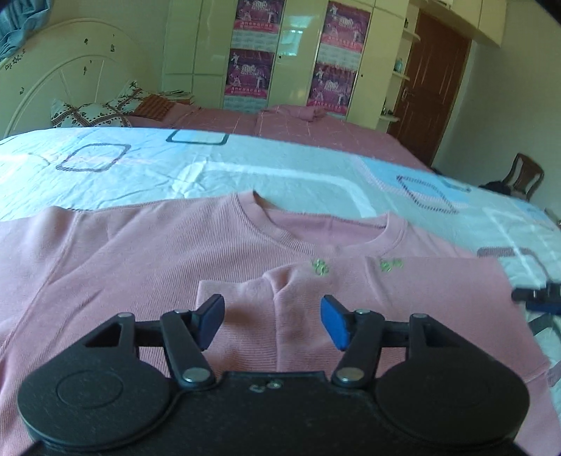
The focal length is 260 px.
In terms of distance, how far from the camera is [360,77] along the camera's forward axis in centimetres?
196.7

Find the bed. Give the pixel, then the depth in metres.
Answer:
(147, 182), 0.289 metres

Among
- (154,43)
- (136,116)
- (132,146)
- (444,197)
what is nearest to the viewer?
(132,146)

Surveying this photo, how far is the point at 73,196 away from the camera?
0.244 meters

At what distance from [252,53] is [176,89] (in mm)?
754

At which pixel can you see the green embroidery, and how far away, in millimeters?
(320,267), 213 millimeters

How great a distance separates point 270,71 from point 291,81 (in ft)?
0.673

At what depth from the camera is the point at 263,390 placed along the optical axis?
5.5 cm

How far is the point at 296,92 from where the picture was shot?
81.52 inches

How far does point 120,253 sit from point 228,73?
2.297m

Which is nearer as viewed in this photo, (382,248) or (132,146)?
(382,248)

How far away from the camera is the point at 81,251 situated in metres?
0.183

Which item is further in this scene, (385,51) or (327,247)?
(385,51)

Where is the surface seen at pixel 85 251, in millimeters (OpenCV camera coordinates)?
(-165, 12, 184)

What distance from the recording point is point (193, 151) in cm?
37.5

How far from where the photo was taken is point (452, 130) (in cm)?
262.1

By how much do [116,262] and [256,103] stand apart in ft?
7.532

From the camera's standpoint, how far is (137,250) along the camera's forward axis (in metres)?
0.199

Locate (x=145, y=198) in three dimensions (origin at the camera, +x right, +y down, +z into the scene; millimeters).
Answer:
(-143, -44, 264)
